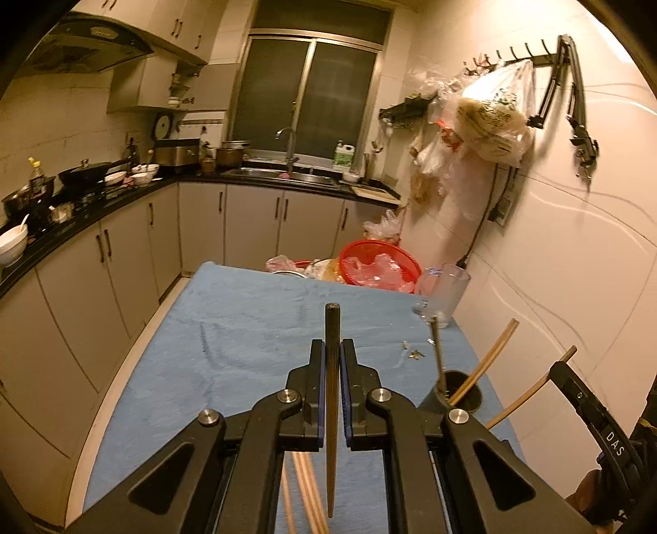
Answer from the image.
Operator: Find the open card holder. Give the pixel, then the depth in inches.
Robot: I can't find the open card holder in this picture.
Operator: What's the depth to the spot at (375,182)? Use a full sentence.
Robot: The camera is separated from the spot at (375,182) by 70.9 in.
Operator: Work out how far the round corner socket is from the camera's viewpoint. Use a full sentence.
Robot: I'd need a view that shows the round corner socket, and this one doesn't.
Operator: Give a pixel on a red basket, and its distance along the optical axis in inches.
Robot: (378,263), 35.6 in
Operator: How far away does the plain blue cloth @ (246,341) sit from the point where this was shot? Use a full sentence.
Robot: In this image, the depth of the plain blue cloth @ (246,341) is roughly 17.3 in.
